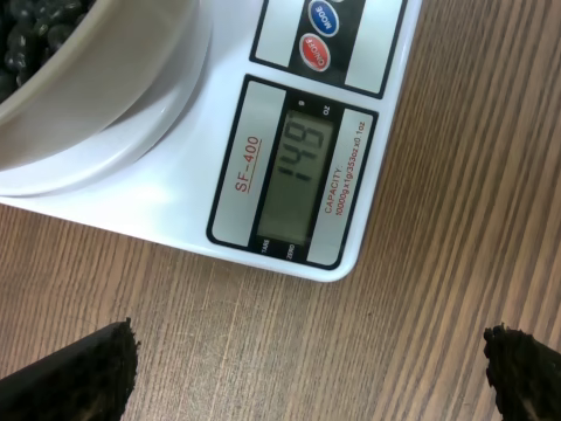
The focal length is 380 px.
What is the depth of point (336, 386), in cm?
17.6
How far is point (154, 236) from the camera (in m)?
0.150
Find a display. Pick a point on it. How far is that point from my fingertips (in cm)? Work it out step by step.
Where the fingertips would meet: at (317, 346), depth: about 9.5 cm
Display: at (305, 140), depth: about 15.3 cm
Forward = object depth - fingertip depth = 15.3 - 9.5 = 5.8 cm
Right of the fingertips: about -0.5 cm
Down from the fingertips: about -6.2 cm
Total distance = sqrt(forward^2 + right^2 + down^2) = sqrt(5.8^2 + (-0.5)^2 + (-6.2)^2) = 8.5 cm
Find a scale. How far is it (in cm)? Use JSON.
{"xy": [228, 174], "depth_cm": 15.0}
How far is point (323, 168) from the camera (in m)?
0.154
